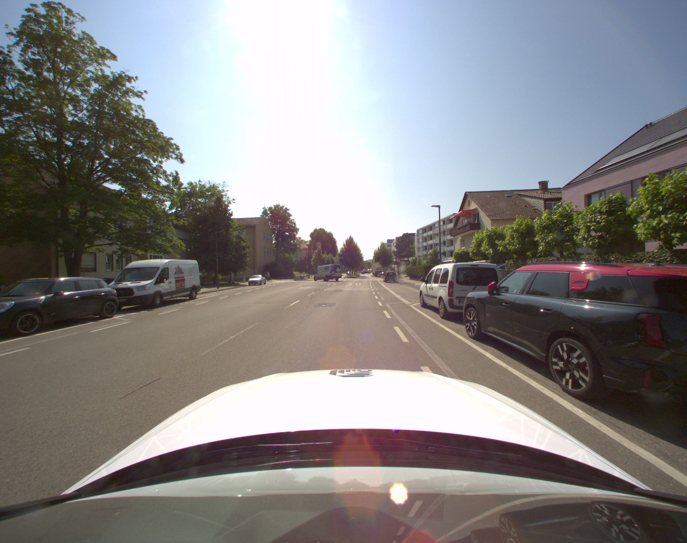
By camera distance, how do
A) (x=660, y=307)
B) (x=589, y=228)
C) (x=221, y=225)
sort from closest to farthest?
1. (x=660, y=307)
2. (x=589, y=228)
3. (x=221, y=225)

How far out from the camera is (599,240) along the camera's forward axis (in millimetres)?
8264

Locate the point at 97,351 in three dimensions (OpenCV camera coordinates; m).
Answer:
(-5.05, 1.61, 5.46)

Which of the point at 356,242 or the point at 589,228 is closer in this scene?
the point at 589,228

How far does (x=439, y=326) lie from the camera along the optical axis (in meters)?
7.04

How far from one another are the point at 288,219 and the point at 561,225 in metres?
68.6

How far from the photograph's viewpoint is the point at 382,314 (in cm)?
900

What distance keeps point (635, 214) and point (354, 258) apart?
53.9 m

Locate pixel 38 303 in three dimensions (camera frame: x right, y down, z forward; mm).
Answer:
(-8623, 881, 7542)

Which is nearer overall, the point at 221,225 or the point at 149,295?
the point at 149,295

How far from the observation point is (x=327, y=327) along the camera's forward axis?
7169 mm

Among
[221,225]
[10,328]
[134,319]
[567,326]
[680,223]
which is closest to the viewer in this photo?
[567,326]

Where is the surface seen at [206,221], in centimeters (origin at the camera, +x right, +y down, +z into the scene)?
(-1900, -686, 3650)

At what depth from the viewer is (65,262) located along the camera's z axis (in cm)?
1976

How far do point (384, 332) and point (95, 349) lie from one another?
20.7ft

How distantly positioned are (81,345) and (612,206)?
49.3 feet

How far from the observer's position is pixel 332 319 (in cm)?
841

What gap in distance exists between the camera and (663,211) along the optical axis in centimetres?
632

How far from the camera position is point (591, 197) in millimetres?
15927

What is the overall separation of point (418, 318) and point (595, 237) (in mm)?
6510

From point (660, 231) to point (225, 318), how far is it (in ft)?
40.4

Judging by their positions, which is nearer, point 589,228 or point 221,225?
point 589,228

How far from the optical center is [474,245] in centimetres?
1716
